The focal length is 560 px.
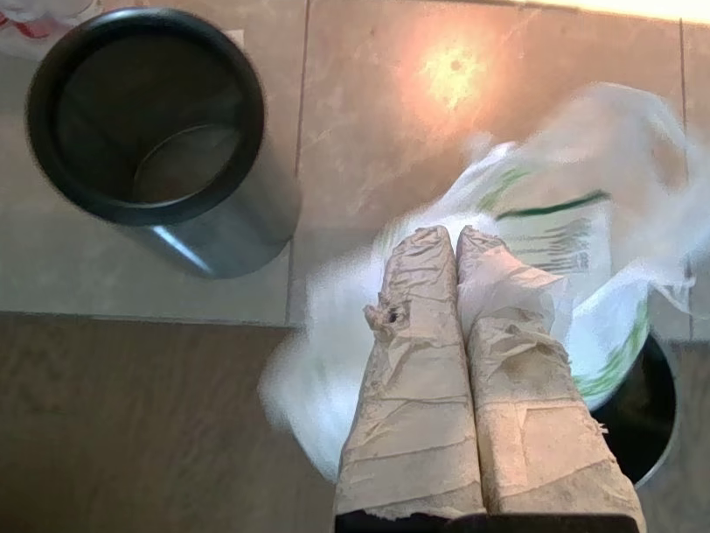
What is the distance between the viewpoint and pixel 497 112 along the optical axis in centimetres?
90.5

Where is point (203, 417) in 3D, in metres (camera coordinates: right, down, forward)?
(-0.211, 0.211, 0.803)

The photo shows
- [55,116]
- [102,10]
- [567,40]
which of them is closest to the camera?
[55,116]

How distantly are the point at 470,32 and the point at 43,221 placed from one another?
71.2 centimetres

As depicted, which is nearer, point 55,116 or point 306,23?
point 55,116

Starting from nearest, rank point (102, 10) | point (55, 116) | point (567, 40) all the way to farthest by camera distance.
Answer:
point (55, 116) → point (102, 10) → point (567, 40)

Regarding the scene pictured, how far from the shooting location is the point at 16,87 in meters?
0.862

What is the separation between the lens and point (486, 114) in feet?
2.963

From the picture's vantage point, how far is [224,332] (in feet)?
2.697

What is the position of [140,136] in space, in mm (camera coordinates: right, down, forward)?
(-281, -171, 773)

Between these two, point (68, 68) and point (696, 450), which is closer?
point (68, 68)

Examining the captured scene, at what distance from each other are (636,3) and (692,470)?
794mm

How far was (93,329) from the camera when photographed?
2.671 feet

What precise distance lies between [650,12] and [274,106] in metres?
0.674

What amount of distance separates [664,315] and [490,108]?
1.434ft

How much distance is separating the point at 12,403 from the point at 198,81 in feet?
1.655

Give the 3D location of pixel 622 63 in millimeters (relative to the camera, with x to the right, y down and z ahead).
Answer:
(457, -347, 936)

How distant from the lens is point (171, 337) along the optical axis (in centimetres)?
81.7

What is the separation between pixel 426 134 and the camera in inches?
35.08

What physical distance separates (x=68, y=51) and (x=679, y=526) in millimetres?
1021

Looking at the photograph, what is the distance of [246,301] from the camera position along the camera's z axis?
0.831 m

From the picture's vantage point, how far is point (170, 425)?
799mm
